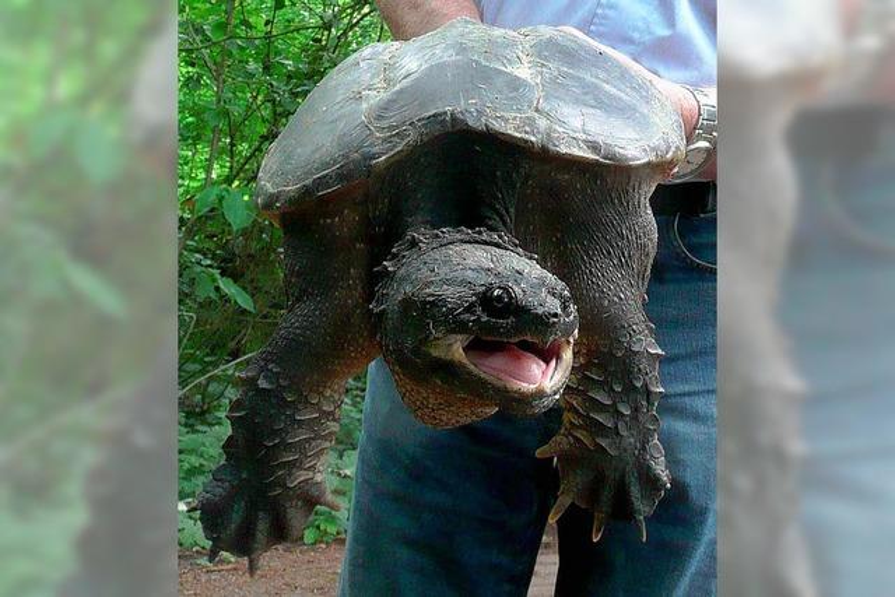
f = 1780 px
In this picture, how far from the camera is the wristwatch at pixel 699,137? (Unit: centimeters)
130.9 centimeters
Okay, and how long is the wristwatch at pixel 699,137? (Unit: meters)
0.070 meters
